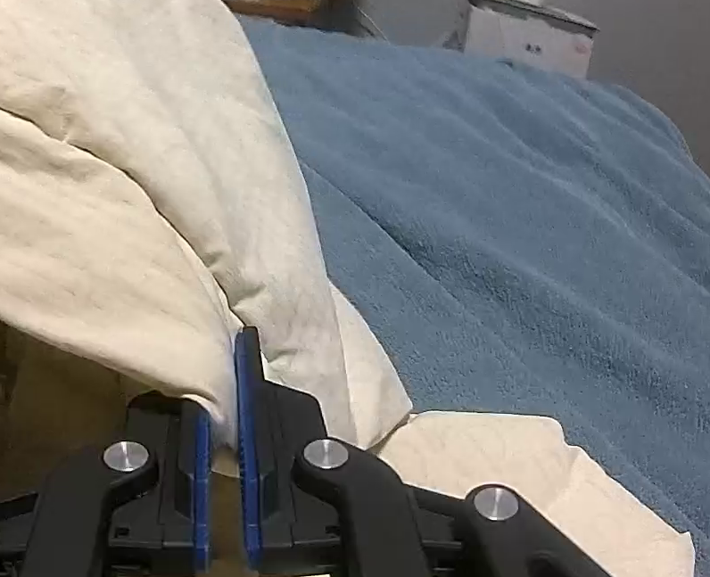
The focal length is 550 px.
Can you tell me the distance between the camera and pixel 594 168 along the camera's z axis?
0.505 meters

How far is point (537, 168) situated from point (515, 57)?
3.287 ft

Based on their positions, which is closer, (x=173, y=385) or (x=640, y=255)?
(x=173, y=385)

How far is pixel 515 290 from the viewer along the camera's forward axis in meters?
0.362

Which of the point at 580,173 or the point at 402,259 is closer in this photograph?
the point at 402,259

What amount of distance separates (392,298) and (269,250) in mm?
213

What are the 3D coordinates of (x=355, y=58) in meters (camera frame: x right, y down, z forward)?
(0.010, -0.317, 0.720)

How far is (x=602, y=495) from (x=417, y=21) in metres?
1.517

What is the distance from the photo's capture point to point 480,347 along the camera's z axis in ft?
1.081

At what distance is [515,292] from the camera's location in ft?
1.183

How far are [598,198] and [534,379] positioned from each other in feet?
0.750

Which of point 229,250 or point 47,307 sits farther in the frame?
point 229,250

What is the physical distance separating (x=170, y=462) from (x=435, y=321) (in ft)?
0.895

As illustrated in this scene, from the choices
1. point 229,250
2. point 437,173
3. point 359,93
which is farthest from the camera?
point 359,93

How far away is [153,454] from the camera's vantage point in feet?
0.252

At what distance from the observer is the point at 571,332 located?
337mm

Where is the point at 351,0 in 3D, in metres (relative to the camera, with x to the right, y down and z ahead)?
(0.023, -0.839, 1.465)

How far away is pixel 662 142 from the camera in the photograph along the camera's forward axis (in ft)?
1.980

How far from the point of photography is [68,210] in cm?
9.3

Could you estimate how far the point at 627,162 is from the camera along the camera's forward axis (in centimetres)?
52.3

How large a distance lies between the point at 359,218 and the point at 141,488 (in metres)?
0.347

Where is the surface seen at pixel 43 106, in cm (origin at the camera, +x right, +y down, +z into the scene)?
(-6.3, -3.7, 9.4)

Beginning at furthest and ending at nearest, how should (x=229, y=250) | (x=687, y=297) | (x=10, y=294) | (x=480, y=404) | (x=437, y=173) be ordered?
(x=437, y=173) → (x=687, y=297) → (x=480, y=404) → (x=229, y=250) → (x=10, y=294)
